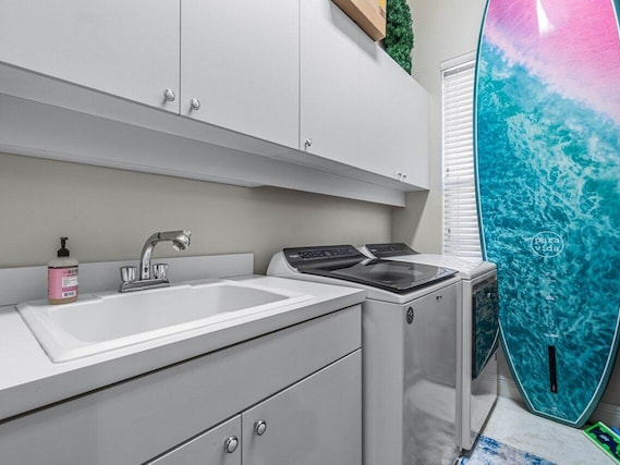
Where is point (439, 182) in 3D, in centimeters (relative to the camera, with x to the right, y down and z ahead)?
(110, -43, 269)

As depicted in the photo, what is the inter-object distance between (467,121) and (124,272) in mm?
2640

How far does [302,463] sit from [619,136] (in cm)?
243

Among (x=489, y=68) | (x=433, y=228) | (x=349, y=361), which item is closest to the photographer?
(x=349, y=361)

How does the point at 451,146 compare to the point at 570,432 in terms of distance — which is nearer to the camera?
the point at 570,432

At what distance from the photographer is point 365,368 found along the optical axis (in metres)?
1.24

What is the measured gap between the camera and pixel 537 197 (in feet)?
7.00

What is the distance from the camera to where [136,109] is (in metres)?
0.95

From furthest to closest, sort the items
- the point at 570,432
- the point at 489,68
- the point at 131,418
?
the point at 489,68
the point at 570,432
the point at 131,418

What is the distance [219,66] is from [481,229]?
208 centimetres

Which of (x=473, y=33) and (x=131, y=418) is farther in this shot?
(x=473, y=33)

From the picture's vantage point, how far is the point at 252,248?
1704mm

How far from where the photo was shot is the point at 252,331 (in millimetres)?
801

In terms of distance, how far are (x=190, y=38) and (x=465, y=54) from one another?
2378 mm

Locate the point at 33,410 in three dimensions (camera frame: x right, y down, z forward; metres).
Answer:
(-0.43, 0.28, 0.48)

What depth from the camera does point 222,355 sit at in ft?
2.46

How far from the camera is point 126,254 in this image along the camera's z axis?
124cm

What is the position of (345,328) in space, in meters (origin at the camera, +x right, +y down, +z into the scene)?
(0.13, 0.35, 1.15)

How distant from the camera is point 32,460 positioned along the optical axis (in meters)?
0.48

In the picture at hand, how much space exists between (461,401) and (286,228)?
135cm

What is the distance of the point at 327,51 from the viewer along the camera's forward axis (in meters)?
1.52

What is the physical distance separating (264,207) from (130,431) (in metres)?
1.30

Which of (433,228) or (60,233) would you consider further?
(433,228)
